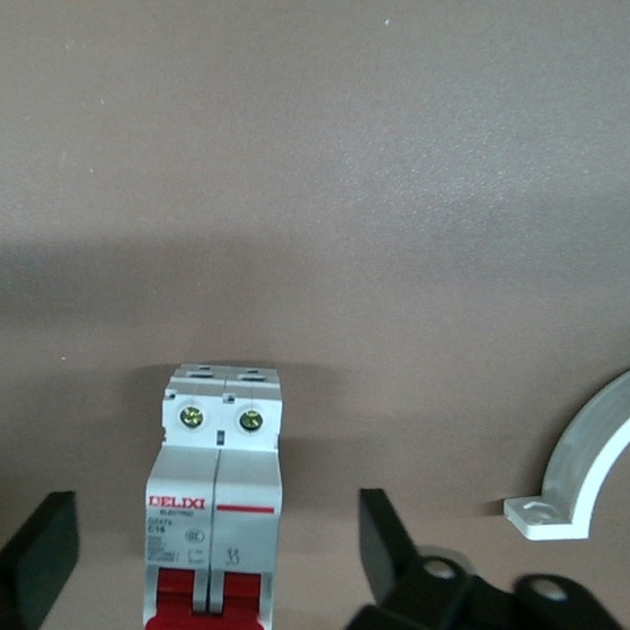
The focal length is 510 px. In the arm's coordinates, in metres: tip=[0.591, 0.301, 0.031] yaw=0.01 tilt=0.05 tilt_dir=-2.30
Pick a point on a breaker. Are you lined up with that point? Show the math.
Breaker: at (217, 505)
Spot straight below the gripper: (217, 501)
Error right in the image ≈ 0.002 m
Error up in the image ≈ 0.014 m
Image right, in the arm's axes = (cos(yaw), sin(yaw)) = (cos(0.01), sin(0.01)) = (1.000, 0.010)
Image up, in the arm's axes = (-sin(yaw), cos(yaw)) = (-0.010, 1.000)
Move = error right × image right + error up × image up = 0.002 × (1.000, 0.010) + 0.014 × (-0.010, 1.000) = (0.002, 0.014) m
Goal = tip + move = (0.591, 0.301) + (0.002, 0.014) = (0.593, 0.315) m
Distance to move = √(0.002² + 0.014²) = 0.014 m
Lined up (within 0.02 m)? 0.014 < 0.02, so yes
